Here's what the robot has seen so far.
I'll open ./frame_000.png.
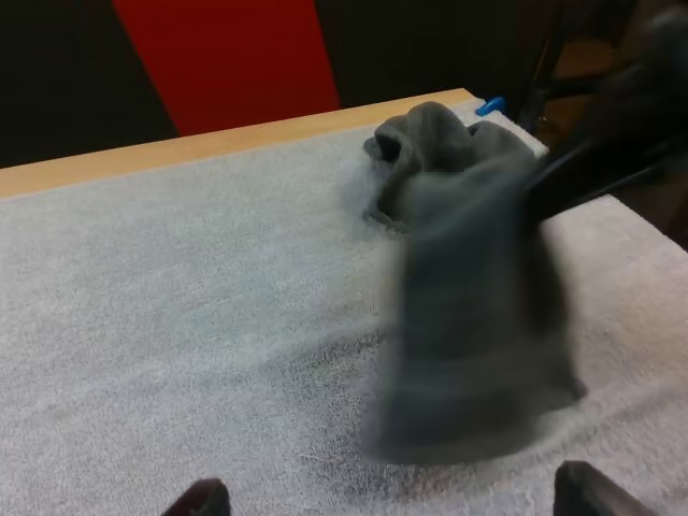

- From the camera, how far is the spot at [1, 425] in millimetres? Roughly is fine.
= 341
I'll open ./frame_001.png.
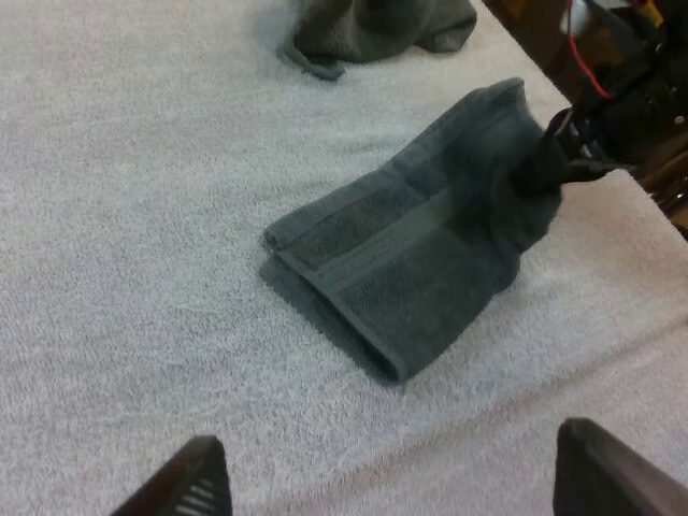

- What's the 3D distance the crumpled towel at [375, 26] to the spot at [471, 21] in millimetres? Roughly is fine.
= 111
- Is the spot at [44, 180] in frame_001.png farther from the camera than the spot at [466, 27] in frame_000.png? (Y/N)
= N
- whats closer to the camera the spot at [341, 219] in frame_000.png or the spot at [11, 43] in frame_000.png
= spot at [341, 219] in frame_000.png
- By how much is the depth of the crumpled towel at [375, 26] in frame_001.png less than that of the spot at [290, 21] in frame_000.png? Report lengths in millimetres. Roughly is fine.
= 455
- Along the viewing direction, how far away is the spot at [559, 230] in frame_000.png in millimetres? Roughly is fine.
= 559
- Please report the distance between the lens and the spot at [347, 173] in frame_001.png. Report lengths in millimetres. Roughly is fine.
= 417
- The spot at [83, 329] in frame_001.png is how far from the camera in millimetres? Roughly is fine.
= 299
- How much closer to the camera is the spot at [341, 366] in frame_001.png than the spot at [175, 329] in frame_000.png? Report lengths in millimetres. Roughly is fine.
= 67
